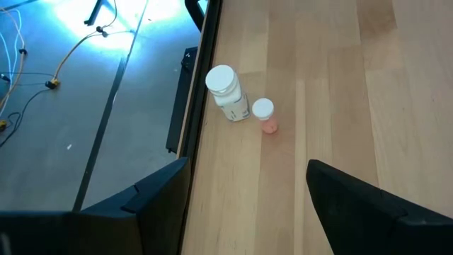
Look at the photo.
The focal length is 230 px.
[request] Looking down the gripper's axis, how far ahead of the tips is the small pink bottle located at (263, 105)?
[reply] 7.0 in
[request] Looking down the gripper's axis, how far ahead of the tips is the white bottle located at (222, 81)?
[reply] 7.7 in
[request] Tell me how to nudge the arm so it's aiming right at the white bottle located at (222, 81).
[reply] 0.7 in to the left, 0.6 in up
[request] For this frame, decide whether the end effector is aligned with the small pink bottle located at (263, 105) to within 0.6 in. (Y/N)
[reply] N
